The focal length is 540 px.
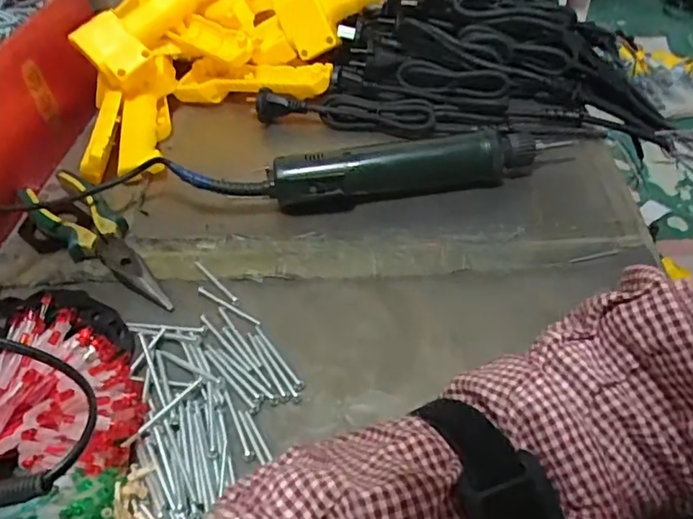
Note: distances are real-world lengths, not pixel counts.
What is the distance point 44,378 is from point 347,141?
32.2 centimetres

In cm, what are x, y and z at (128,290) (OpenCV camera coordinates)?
(-15.9, 2.3, 39.3)

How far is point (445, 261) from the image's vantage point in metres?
0.39

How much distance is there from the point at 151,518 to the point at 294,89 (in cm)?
39.8

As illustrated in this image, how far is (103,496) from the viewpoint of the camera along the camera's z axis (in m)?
0.27

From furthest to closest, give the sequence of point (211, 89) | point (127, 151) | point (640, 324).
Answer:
point (211, 89) > point (127, 151) > point (640, 324)

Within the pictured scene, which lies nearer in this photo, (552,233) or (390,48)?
(552,233)

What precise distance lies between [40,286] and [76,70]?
9.99 inches

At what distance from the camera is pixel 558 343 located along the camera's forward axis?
0.770 ft

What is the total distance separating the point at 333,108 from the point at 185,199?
163 mm

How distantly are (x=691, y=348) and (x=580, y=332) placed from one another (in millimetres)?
48

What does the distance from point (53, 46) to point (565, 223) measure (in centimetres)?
49.6

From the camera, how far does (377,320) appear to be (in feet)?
1.17

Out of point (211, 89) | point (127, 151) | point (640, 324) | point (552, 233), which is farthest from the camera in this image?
point (211, 89)

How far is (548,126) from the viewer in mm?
478

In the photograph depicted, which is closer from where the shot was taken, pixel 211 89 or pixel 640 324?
pixel 640 324

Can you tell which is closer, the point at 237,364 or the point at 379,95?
the point at 237,364

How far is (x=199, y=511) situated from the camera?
0.901 feet

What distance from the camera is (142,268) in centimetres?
39.5

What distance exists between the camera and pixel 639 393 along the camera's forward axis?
223mm

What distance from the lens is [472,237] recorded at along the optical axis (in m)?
0.41

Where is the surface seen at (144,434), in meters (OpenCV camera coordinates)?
(-0.115, 0.100, 0.307)

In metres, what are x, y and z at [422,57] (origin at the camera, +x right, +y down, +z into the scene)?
(0.075, -0.200, 0.529)
